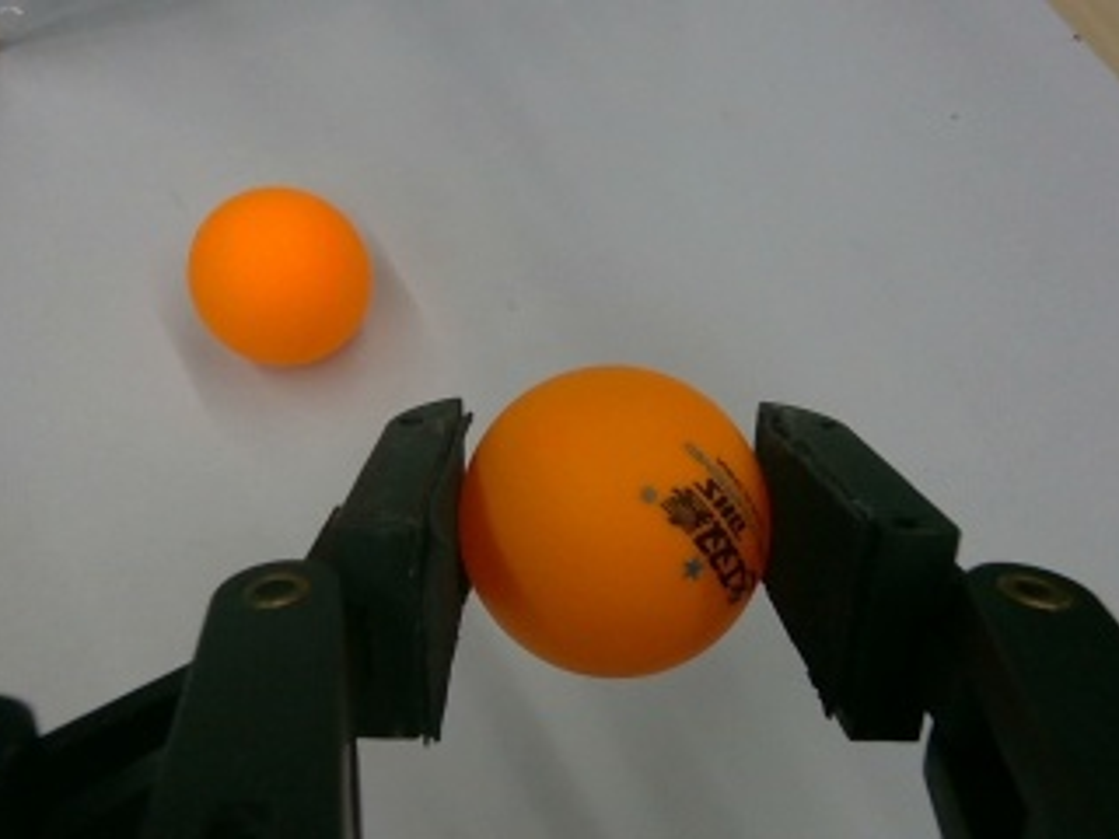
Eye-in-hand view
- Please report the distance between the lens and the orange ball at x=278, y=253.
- 0.156 metres
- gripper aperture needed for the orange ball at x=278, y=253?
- 0.037 metres
